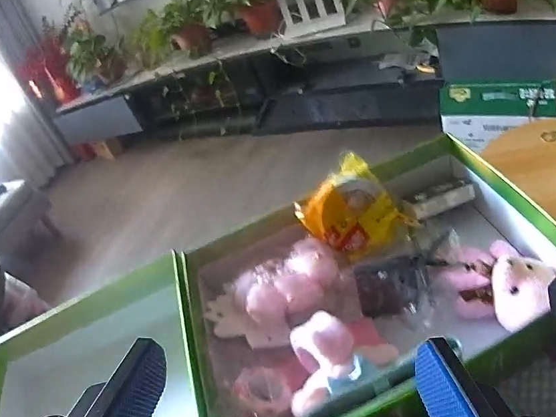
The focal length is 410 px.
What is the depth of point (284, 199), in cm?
138.1
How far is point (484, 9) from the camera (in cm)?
101.5
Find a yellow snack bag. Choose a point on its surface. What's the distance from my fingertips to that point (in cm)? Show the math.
Where the fingertips would meet: pixel (292, 341), depth ≈ 13.1 cm
Yellow snack bag: pixel (349, 213), depth ≈ 34.6 cm
Ahead = object depth − fingertip depth = 34.6 − 13.1 = 21.5 cm
Right of the fingertips ≈ 4.8 cm
Down from the fingertips ≈ -5.2 cm
Straight-line distance = √(ahead² + right² + down²) = √(21.5² + 4.8² + (-5.2)²) = 22.6 cm
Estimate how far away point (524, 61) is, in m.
1.048
